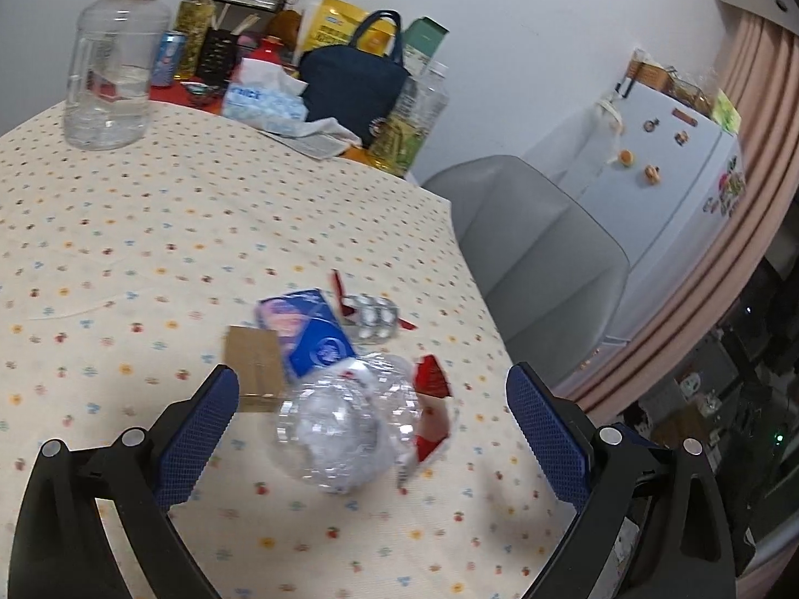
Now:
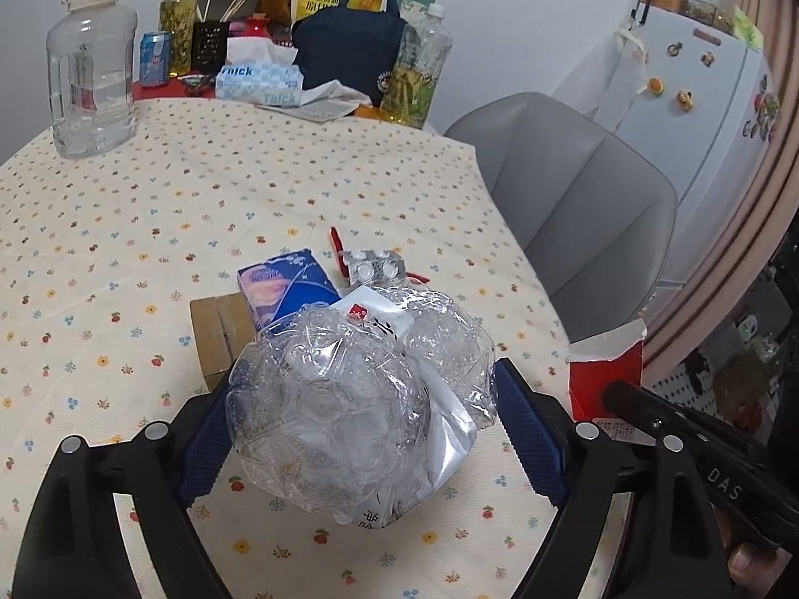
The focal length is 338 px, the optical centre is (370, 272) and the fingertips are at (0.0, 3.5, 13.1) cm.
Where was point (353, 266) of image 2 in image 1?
[361, 309]
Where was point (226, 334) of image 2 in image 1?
[258, 363]
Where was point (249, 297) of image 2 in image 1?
[272, 327]
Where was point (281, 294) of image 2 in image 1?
[300, 328]
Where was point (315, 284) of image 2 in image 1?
[327, 322]
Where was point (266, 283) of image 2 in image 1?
[286, 315]
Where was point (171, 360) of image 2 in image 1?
[196, 375]
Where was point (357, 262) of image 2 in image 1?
[363, 307]
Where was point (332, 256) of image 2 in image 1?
[333, 296]
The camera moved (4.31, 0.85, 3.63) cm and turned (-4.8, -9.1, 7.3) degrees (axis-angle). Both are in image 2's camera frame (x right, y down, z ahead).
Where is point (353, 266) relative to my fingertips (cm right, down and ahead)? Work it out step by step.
Match in image 1: (361, 309)
Lens distortion: small
Corrected for the turn = (361, 309) rotated by (4.8, 9.1, -7.3) degrees = (418, 278)
Disparity in x = 418 - 353 = 65 px
Pixels from centre = 418 - 370 = 48 px
Depth = (focal length · move right - pixels from centre · move ahead) / disparity = (338 · 4.31 - 48 · 3.63) / 65 = (1456.78 - 174.24) / 65 = 1282.54 / 65 = 19.7 cm
Right of the camera = (x - centre x) · depth / focal length = (353 - 370) · 19.7 / 338 = -1.0 cm
Down from the camera = (y - centre y) · depth / focal length = (266 - 272) · 19.7 / 338 = -0.3 cm
Offset = (right, down, depth) - fingertips = (-1.0, -0.3, 19.7) - (0.0, 3.5, 13.1) = (-1.0, -3.8, 6.6) cm
Would closing now pinch that exact spot? no
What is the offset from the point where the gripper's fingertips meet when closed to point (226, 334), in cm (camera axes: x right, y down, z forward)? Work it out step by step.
Match in image 1: (258, 363)
Lens distortion: small
Corrected for the turn = (258, 363) rotated by (4.8, 9.1, -7.3) degrees = (326, 340)
Disparity in x = 326 - 226 = 100 px
Pixels from centre = 326 - 370 = -44 px
Depth = (focal length · move right - pixels from centre · move ahead) / disparity = (338 · 4.31 - (-44) · 3.63) / 100 = (1456.78 - (-159.72)) / 100 = 1616.5 / 100 = 16.2 cm
Right of the camera ≈ -7.5 cm
Down from the camera ≈ 3.2 cm
Offset = (right, down, depth) - fingertips = (-7.5, 3.2, 16.2) - (0.0, 3.5, 13.1) = (-7.5, -0.3, 3.1) cm
Would closing now pinch that exact spot? no
